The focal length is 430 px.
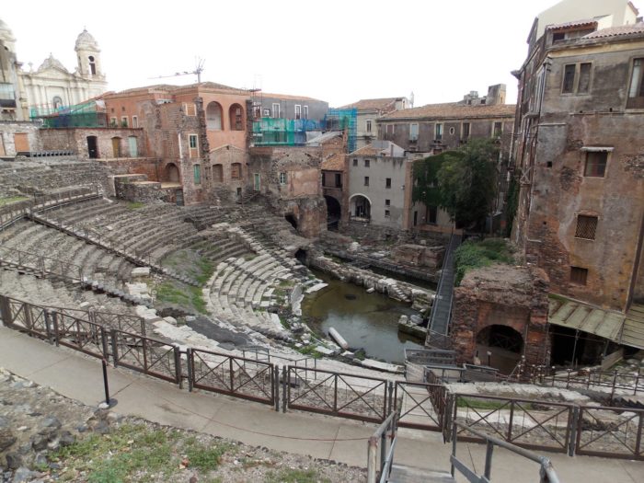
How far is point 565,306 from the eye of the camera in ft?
56.7

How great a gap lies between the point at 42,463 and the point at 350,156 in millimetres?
32390

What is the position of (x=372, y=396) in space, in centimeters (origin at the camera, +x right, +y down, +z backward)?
(120, 373, -1027)

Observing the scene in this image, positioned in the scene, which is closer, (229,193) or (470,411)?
(470,411)

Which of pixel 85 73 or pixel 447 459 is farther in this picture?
pixel 85 73

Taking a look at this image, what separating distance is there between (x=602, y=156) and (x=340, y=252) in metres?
19.0

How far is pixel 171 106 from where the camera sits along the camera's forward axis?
30.4 metres

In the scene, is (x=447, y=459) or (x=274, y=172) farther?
(x=274, y=172)

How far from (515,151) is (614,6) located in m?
8.29

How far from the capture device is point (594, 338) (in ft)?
54.0

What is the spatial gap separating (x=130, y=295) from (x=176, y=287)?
3.64 meters

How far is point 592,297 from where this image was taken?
17.3m

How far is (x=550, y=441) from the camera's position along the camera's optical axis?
8352 millimetres

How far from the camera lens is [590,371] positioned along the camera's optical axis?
13.3 m

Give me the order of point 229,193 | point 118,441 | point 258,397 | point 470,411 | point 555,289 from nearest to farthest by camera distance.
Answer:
point 118,441 < point 258,397 < point 470,411 < point 555,289 < point 229,193

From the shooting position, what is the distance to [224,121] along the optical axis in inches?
1300

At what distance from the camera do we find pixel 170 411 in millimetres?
8078

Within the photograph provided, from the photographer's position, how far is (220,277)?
76.3 ft

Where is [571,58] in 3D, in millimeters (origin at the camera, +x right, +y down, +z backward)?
(9539, -6992, -16375)

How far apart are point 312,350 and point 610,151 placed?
13.7 m

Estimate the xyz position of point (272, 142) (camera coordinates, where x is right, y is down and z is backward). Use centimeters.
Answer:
(-428, -865, -3731)

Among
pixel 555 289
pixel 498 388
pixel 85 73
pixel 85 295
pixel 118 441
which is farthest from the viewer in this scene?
pixel 85 73

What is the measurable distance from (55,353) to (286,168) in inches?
1020
